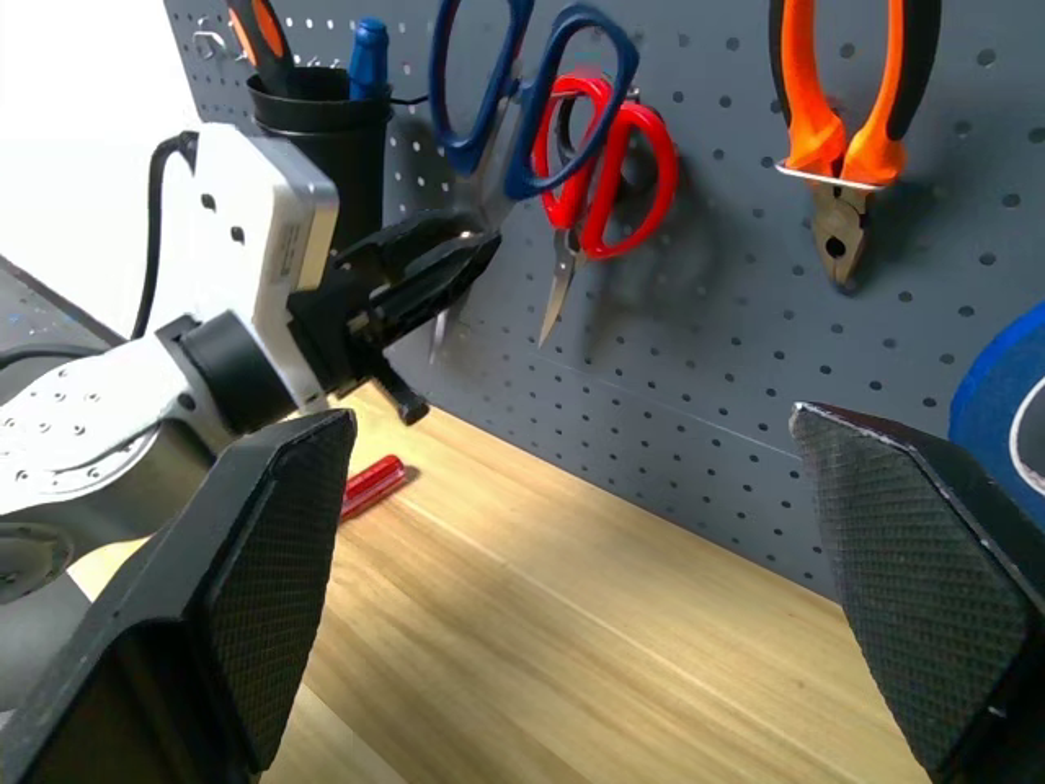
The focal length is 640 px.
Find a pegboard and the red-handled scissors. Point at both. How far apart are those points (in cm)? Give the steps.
Pegboard: at (676, 363), depth ≈ 40.8 cm
Red-handled scissors: at (578, 221), depth ≈ 35.3 cm
Offset across the image ≈ 10.2 cm
Depth offset = 40.8 − 35.3 = 5.5 cm
Total distance = √(offset across the image² + depth offset²) = √(10.2² + 5.5²) = 11.6 cm
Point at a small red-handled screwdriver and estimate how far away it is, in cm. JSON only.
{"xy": [376, 482], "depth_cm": 49.7}
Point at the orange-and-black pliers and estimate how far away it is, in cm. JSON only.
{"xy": [846, 170], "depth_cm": 25.8}
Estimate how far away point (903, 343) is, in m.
0.307
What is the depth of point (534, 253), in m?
0.437
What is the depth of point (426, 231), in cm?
28.8
